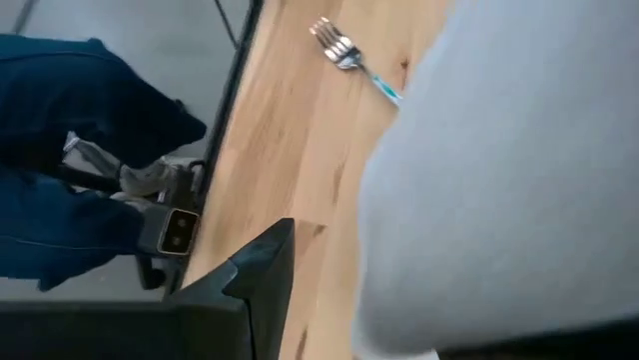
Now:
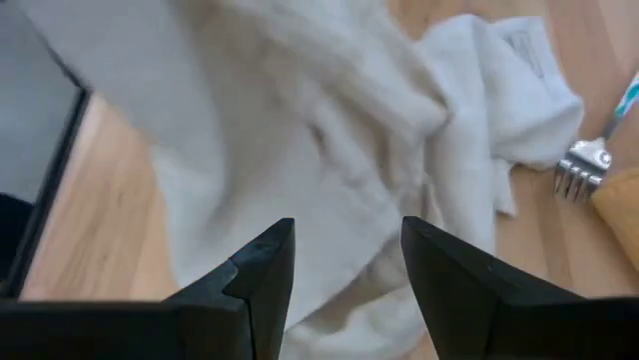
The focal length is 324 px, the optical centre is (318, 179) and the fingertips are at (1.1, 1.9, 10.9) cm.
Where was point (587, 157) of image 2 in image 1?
out of view
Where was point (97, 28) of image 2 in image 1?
out of view
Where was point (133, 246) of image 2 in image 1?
[302, 128]
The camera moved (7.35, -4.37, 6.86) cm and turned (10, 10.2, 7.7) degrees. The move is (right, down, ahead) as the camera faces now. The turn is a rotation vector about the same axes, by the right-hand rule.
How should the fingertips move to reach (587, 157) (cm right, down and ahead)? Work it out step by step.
Match in image 1: out of view, so can't triangulate
Depth by eye ≈ 24.4 cm
Right of the camera ≈ 20.6 cm
Down from the camera ≈ -1.7 cm
From the fingertips = (right, down, depth) - fingertips = (20.6, -1.7, 24.4) - (1.1, 1.9, 10.9) = (19.5, -3.6, 13.5) cm
Between the fingers? no
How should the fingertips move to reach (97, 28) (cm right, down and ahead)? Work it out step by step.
Match in image 1: out of view, so can't triangulate
Depth by eye ≈ 13.3 cm
Right of the camera ≈ -9.2 cm
Down from the camera ≈ -6.3 cm
From the fingertips = (right, down, depth) - fingertips = (-9.2, -6.3, 13.3) - (1.1, 1.9, 10.9) = (-10.3, -8.2, 2.4) cm
Between the fingers? no
